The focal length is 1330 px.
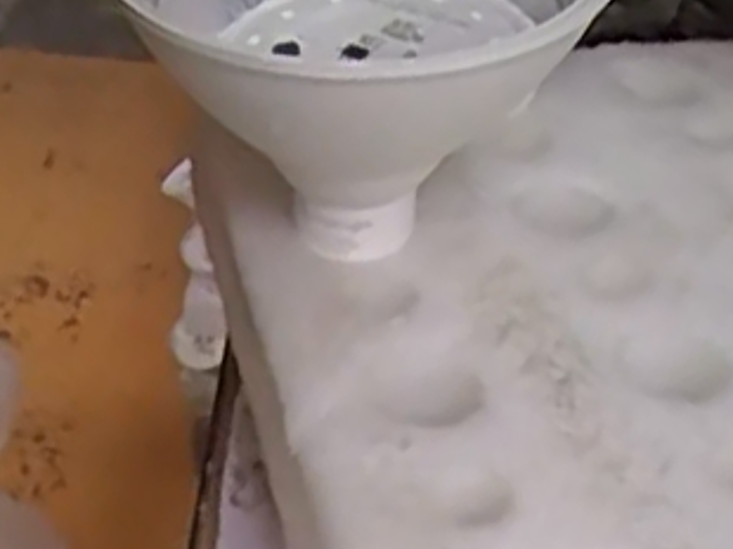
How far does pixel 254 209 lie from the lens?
0.345 meters

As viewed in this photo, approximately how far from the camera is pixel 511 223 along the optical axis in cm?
35.4

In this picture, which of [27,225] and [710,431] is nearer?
[710,431]

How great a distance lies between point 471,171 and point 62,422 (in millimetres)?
1132

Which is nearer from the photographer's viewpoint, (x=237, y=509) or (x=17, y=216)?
(x=237, y=509)

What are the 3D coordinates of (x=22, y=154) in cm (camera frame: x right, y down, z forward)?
(-50.2, -17.4, 191.3)

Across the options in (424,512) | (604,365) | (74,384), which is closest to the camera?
(424,512)

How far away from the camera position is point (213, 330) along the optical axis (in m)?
1.285

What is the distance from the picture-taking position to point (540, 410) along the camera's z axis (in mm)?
292

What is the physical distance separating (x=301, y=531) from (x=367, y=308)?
6.0 cm

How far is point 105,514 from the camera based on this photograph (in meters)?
1.359

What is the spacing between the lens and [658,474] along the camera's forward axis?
278 mm

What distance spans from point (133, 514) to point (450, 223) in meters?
1.066

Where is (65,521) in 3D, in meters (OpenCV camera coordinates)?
(-0.306, 0.251, 1.351)

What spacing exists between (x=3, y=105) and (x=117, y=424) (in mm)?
724

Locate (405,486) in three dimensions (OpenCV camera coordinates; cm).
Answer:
(0.8, 4.2, 27.0)

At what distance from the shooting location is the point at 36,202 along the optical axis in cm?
182.4

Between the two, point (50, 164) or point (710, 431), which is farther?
point (50, 164)

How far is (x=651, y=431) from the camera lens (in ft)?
0.945

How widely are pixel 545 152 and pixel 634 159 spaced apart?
25 millimetres

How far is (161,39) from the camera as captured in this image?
0.273 meters

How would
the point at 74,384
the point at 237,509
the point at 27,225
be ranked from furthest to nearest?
the point at 27,225
the point at 74,384
the point at 237,509
